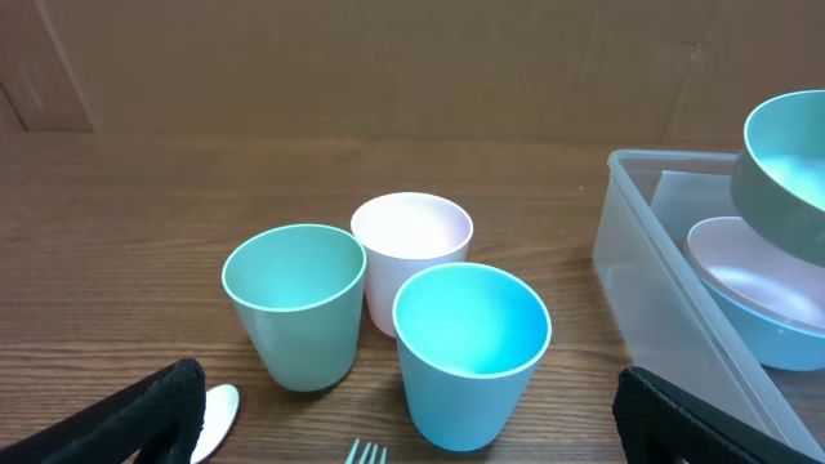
Q: How far forward along the approach axis does the white spoon sit relative to the gripper's fingertips? Reply in plain English.
A: Around 10.9 centimeters to go.
Q: How far forward along the approach axis does the bowl @ (763, 284) sit relative to the gripper's fingertips? Reply in plain English.
A: Around 21.0 centimeters to go.
Q: How far forward along the approach axis does the container @ (668, 191) sit relative to the gripper's fingertips? Reply in plain English.
A: Around 24.6 centimeters to go.
Q: How far forward along the approach axis does the teal cup @ (293, 271) sit relative to the gripper's fingertips? Reply in plain English.
A: Around 16.5 centimeters to go.
Q: Please report the left/right offset of the teal cup @ (293, 271) from the gripper. Reply in plain English.
A: Estimate: 7.9 centimeters left.
Q: sideways + vertical offset from gripper axis to the white spoon
Reply in plain English.
A: Move the gripper 11.4 centimeters left and 12.6 centimeters down.
